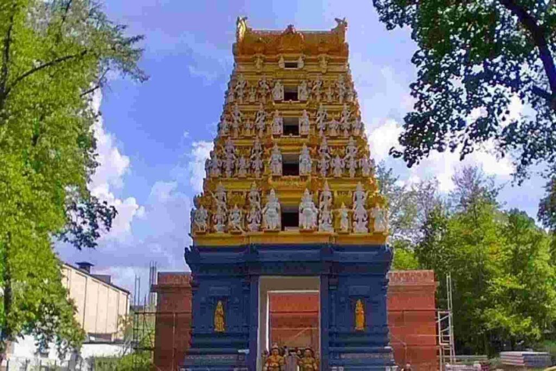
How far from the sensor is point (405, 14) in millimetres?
8922

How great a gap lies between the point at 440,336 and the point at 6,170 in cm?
1775

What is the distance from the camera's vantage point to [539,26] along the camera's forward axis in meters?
8.19

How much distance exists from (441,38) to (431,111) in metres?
0.94

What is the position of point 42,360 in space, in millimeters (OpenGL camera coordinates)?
(-9147, -6815, -25766)

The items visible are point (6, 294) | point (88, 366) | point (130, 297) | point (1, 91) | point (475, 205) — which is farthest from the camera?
point (130, 297)

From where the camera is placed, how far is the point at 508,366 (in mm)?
23797

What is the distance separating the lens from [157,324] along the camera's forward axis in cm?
2284

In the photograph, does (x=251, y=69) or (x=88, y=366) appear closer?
(x=251, y=69)

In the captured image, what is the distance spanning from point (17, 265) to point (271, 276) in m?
7.43

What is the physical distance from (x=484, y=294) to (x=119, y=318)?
83.6 feet

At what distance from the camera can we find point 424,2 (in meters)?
8.50

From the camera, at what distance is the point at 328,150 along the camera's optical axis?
19.4 metres

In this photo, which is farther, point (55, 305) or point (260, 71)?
point (260, 71)

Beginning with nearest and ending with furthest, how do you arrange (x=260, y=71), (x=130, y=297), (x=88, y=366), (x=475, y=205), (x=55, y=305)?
(x=55, y=305) → (x=260, y=71) → (x=88, y=366) → (x=475, y=205) → (x=130, y=297)

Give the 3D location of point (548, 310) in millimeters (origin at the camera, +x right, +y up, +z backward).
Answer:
(11229, -5214, -27562)

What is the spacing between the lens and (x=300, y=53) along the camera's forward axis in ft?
69.7

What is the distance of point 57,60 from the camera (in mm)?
12086

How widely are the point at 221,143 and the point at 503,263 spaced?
53.9 ft

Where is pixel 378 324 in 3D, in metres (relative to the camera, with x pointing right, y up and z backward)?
(2.67, -3.70, -17.66)

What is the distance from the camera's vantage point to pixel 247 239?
18234 millimetres

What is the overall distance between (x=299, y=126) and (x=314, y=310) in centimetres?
749

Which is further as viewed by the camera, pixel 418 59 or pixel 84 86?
pixel 84 86
